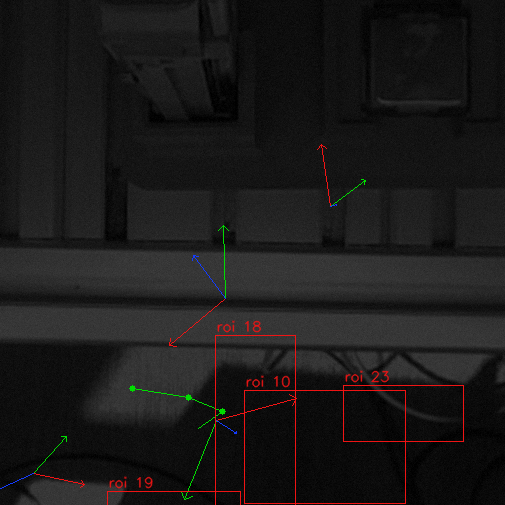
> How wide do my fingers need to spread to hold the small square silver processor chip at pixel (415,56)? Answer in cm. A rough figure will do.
Approx. 4 cm.
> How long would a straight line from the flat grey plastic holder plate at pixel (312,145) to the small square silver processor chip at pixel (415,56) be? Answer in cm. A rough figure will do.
Approx. 5 cm.
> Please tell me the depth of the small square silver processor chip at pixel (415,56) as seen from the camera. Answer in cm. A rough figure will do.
Approx. 27 cm.
